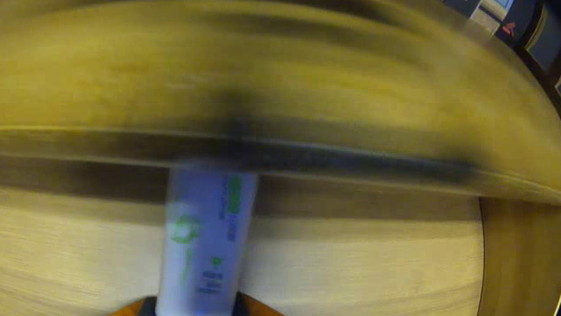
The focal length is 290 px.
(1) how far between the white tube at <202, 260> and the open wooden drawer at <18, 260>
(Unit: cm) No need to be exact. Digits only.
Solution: 10
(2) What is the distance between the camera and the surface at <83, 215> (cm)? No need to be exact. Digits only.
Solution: 11
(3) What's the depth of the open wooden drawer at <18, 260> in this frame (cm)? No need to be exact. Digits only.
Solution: 9
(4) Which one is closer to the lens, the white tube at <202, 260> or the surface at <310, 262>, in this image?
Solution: white tube at <202, 260>
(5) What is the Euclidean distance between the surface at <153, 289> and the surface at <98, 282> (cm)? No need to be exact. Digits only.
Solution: 3
